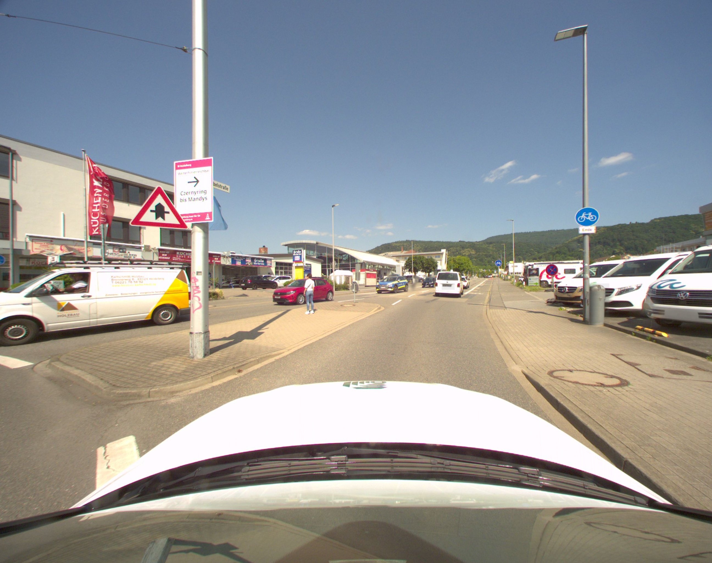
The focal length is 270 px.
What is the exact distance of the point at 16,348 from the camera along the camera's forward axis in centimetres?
624

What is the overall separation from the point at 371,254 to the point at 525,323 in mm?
65282

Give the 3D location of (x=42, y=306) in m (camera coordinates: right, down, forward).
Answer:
(-8.15, 0.68, 6.82)

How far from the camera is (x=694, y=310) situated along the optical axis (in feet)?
18.2

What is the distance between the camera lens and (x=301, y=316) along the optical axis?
10.3 meters

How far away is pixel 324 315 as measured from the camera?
10.5m

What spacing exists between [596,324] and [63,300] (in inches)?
583

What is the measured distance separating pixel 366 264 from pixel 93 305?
4833 cm

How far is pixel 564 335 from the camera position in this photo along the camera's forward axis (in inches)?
262

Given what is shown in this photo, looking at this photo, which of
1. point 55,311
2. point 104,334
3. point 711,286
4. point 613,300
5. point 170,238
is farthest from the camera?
point 170,238

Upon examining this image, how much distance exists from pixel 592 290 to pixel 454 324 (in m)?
4.90

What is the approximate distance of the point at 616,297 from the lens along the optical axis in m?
8.23

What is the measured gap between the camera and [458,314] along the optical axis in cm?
1118

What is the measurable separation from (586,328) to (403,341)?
5327 millimetres

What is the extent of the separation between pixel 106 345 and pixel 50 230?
22.8 m

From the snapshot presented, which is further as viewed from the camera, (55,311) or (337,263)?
(337,263)

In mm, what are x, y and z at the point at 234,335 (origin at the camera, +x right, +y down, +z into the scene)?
(-3432, 1497, 7232)

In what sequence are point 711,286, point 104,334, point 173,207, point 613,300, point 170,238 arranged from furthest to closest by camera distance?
point 170,238, point 613,300, point 104,334, point 711,286, point 173,207

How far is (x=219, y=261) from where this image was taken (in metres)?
29.0

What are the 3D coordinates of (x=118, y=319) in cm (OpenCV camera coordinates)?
(-729, 118, 800)

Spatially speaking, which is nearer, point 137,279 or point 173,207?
point 173,207

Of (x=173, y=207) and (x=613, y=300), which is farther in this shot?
(x=613, y=300)

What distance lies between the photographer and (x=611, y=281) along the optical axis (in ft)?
28.3
